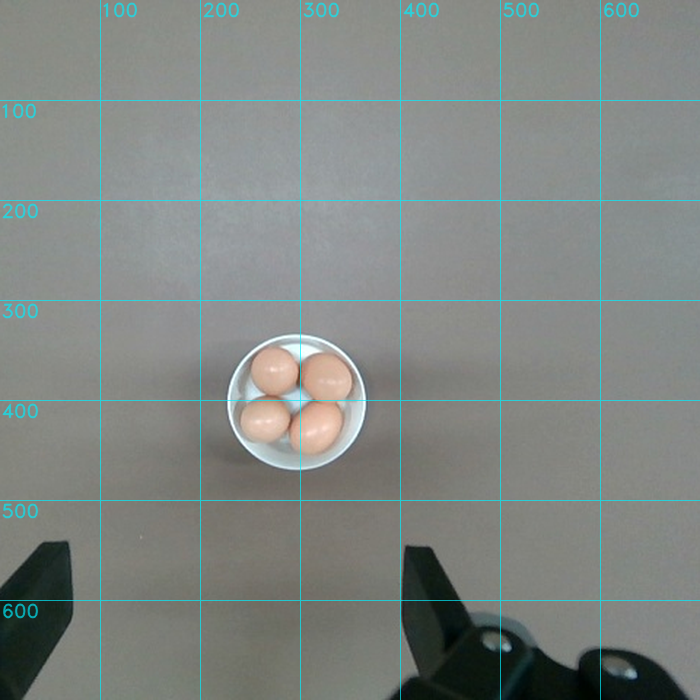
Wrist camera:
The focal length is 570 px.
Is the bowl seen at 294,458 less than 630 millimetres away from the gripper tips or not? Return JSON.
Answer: {"result": true}
